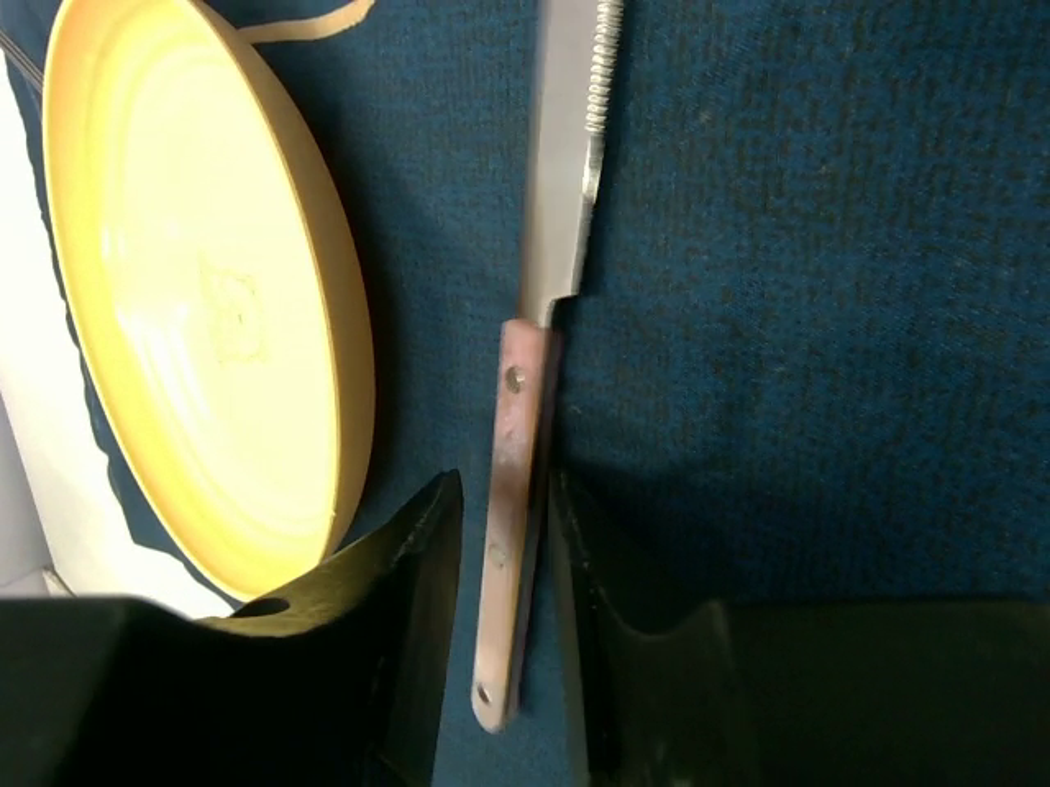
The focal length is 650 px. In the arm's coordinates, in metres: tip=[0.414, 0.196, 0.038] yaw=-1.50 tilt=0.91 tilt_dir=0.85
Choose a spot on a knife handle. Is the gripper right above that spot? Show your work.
Knife handle: pixel (522, 476)
Going straight down, the gripper lands at: (505, 482)
Gap right in the picture: about 0.007 m
Gap up in the picture: about 0.004 m
Picture right, in the arm's axes = (cos(yaw), sin(yaw)) = (cos(-1.50), sin(-1.50)) = (0.071, -0.997)
Picture up, in the arm's axes = (-sin(yaw), cos(yaw)) = (0.997, 0.071)
Move = gap right * picture right + gap up * picture up = 0.007 * (0.071, -0.997) + 0.004 * (0.997, 0.071) = (0.004, -0.007) m
New position = tip + move = (0.414, 0.196) + (0.004, -0.007) = (0.418, 0.189) m
Distance to move = sqrt(0.004^2 + (-0.007)^2) = 0.008 m
Lined up (within 0.02 m)? 0.008 < 0.02, so yes
